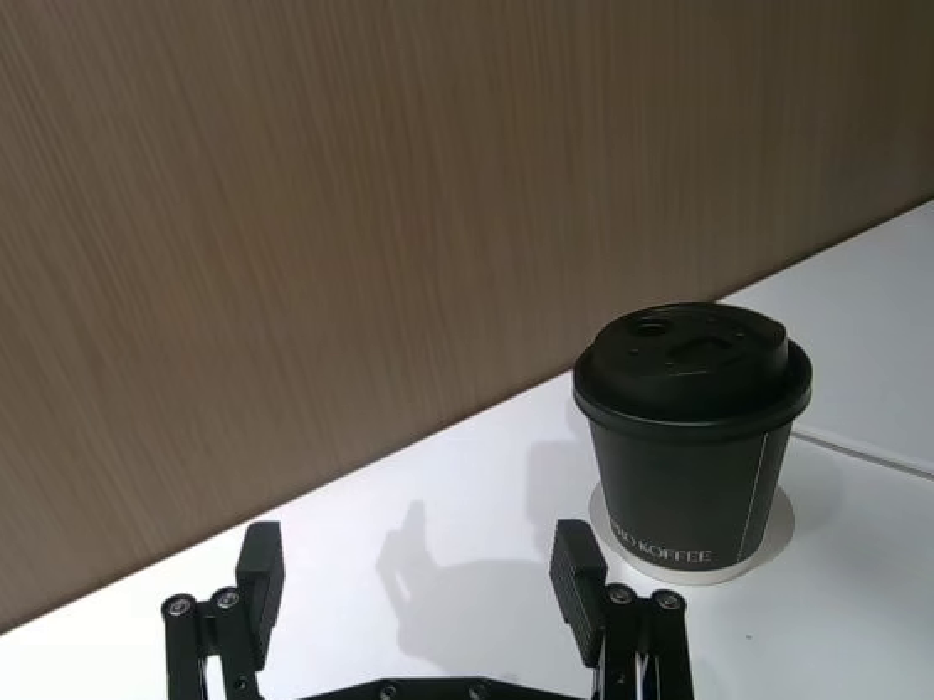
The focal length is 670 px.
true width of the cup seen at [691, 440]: 3.2 in
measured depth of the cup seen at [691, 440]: 8.7 in
